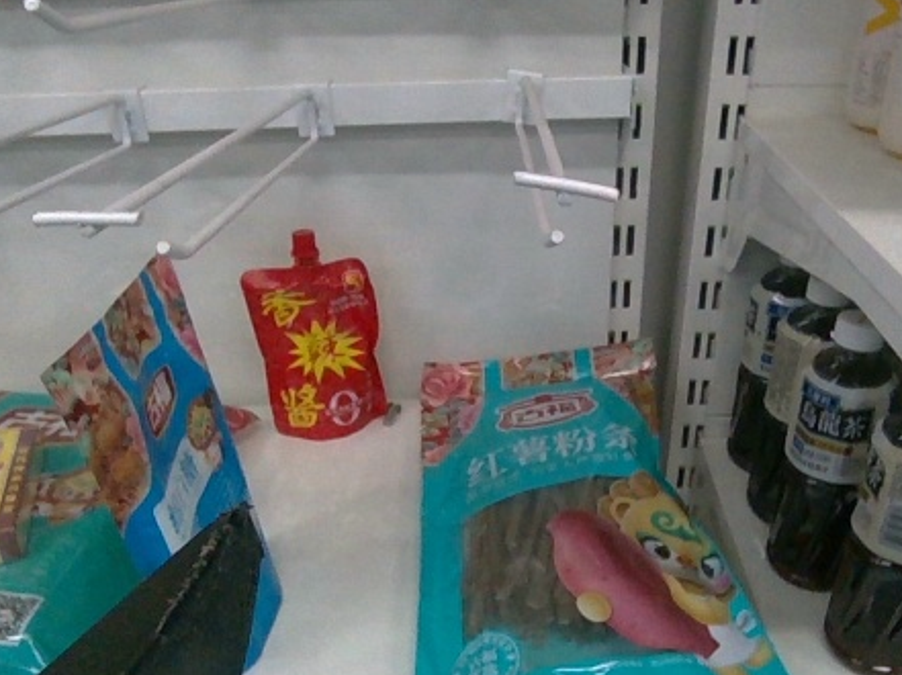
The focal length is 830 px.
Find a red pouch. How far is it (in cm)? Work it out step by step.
Position in the image: (316, 320)
Edges: (260, 347), (378, 319)
Apparent span = sqrt((378 - 260)^2 + (347 - 319)^2) = 121 px
Actual span: about 9.3 cm
Distance from the camera = focal length * actual span / apparent span = 830 * 9.3 / 121 = 63.8 cm
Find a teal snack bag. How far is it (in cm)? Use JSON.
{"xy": [592, 635], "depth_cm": 44.0}
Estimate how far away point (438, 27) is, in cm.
58.0
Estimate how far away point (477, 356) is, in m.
0.718
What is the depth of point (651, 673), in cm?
42.2
